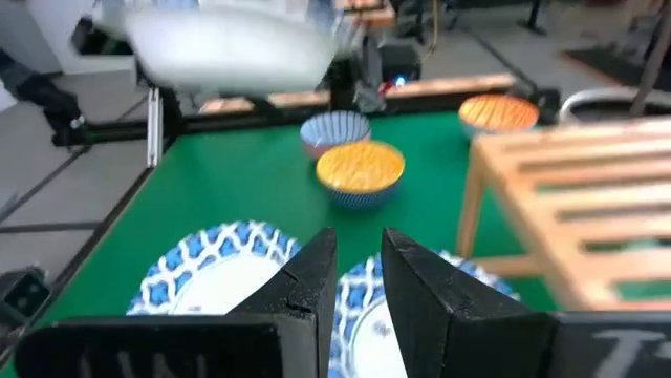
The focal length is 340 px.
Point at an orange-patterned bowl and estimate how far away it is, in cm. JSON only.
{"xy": [493, 113], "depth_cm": 59.4}
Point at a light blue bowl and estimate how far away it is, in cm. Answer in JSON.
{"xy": [339, 127], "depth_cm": 60.3}
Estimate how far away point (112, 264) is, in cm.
44.3
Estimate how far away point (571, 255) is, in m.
0.18
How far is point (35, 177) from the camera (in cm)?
236.9
